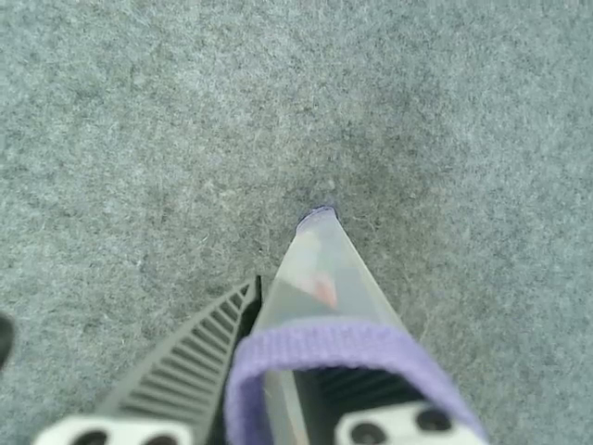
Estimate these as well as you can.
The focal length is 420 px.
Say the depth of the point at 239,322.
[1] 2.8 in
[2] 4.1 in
[2] 4.1 in

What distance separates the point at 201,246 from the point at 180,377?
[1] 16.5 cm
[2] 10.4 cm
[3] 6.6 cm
[1] 16.5 cm

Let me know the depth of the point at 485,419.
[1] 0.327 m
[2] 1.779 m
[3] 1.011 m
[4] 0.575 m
[1] 0.327 m

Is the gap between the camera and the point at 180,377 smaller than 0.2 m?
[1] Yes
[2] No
[1] Yes

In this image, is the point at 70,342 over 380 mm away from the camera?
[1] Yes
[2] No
[2] No

